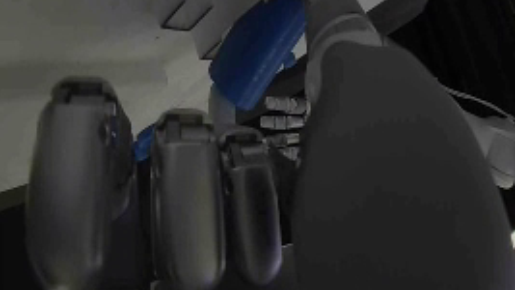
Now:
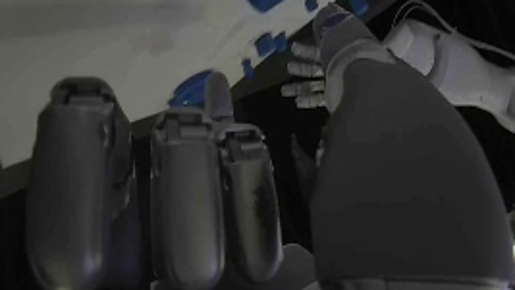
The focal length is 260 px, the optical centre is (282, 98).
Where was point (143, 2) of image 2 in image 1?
[90, 67]
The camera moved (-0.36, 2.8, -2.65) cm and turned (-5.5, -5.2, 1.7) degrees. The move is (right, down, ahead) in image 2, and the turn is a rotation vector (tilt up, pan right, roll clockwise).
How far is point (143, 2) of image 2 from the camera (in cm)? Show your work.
In image 1: (90, 67)
Lens distortion: too large to triangulate
Estimated depth ≈ 15.4 cm
